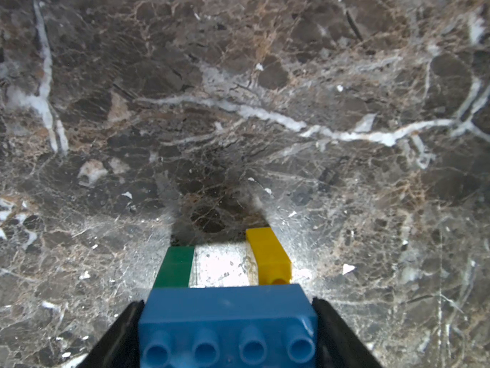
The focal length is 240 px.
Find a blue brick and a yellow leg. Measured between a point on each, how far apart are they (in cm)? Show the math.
Blue brick: pixel (228, 323), depth ~ 8.0 cm
Yellow leg: pixel (269, 256), depth ~ 11.8 cm
Difference in the image plane ~ 2.2 cm
Depth difference = 11.8 - 8.0 = 3.8 cm
Straight-line distance = sqrt(difference in the image plane**2 + depth difference**2) = sqrt(2.2**2 + 3.8**2) = 4.4 cm
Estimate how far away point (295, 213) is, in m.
0.145
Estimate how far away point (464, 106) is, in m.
0.140
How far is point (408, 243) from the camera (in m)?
0.152
